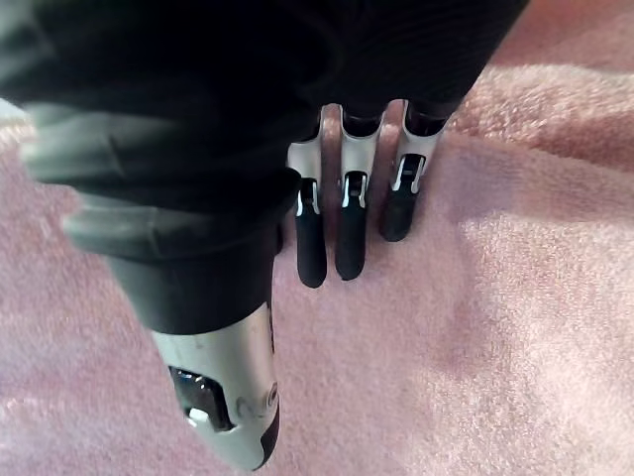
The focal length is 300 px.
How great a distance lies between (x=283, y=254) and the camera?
16.1 cm

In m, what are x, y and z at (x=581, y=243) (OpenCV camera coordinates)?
(0.134, -0.002, 0.146)

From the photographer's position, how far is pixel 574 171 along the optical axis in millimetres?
140

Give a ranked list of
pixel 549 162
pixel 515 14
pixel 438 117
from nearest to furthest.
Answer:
1. pixel 515 14
2. pixel 438 117
3. pixel 549 162

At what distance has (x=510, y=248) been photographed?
0.495 ft

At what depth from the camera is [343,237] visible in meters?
0.147

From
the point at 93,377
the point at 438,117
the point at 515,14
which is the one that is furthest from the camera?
the point at 93,377

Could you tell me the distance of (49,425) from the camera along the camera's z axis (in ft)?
0.574

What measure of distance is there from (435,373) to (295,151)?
0.139 metres

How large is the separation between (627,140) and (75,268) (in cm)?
28.1

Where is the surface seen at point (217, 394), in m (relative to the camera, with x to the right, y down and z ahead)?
(-0.022, 0.035, 0.071)

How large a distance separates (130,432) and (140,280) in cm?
17.1

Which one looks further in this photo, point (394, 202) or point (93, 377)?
point (93, 377)

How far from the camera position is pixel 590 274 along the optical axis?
0.147 metres

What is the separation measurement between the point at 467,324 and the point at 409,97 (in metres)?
0.129

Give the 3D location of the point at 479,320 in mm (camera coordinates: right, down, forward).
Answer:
(89, 39, 157)

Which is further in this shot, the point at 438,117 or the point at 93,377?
the point at 93,377

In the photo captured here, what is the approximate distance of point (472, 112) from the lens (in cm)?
14.2

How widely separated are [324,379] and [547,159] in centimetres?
15.9

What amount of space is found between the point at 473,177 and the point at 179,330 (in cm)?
14.8

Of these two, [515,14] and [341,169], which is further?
[341,169]

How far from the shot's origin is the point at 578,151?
0.138m

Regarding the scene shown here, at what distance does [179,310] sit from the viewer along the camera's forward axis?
61 mm
